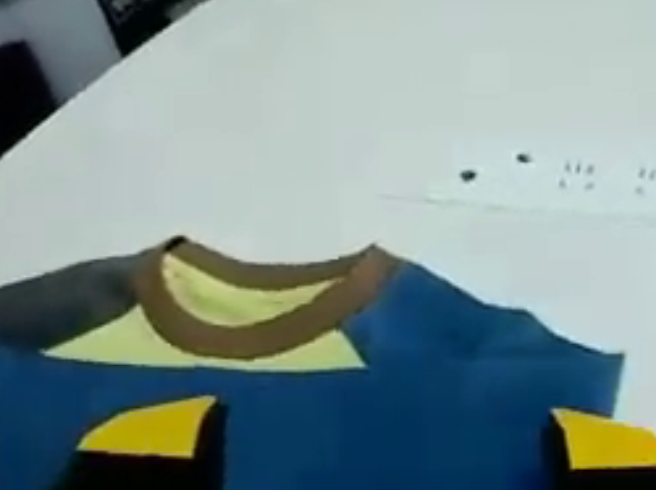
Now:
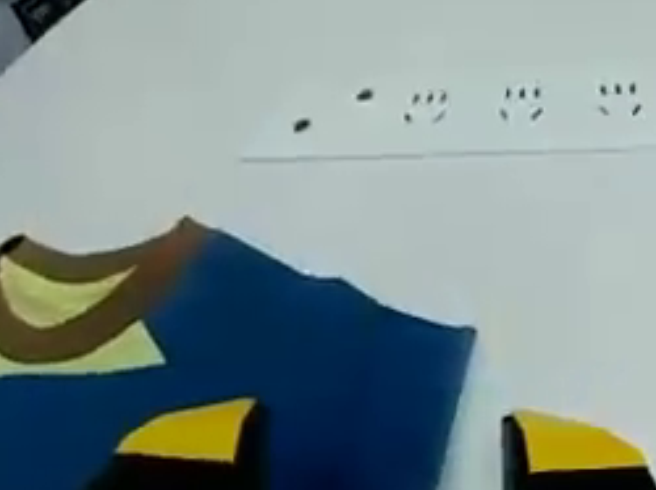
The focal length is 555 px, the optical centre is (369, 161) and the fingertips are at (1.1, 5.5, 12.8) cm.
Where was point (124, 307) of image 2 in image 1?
[319, 316]
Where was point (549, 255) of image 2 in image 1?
out of view
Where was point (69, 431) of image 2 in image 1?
[262, 419]
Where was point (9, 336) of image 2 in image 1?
[179, 329]
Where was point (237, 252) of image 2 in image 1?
[425, 279]
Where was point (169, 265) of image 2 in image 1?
[366, 285]
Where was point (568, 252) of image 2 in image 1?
out of view
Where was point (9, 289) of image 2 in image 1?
[175, 286]
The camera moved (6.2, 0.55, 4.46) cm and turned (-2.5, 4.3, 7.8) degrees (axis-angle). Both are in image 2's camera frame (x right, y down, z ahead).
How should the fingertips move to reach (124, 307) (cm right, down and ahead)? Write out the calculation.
Same point in image 1: (319, 316)
Lens distortion: too large to triangulate
Depth ≈ 19.3 cm
Right of the camera ≈ -9.4 cm
Down from the camera ≈ 5.6 cm
Offset = (right, down, depth) − fingertips = (-9.4, 5.6, 19.3) − (1.1, 5.5, 12.8) = (-10.5, 0.1, 6.5) cm
Between the fingers? no
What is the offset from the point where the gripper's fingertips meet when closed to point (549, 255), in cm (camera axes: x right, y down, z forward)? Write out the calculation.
Same point in image 1: out of view, so can't triangulate
Depth ≈ 16.8 cm
Right of the camera ≈ 5.7 cm
Down from the camera ≈ 3.0 cm
Offset = (right, down, depth) − fingertips = (5.7, 3.0, 16.8) − (1.1, 5.5, 12.8) = (4.6, -2.5, 4.0) cm
Between the fingers? no
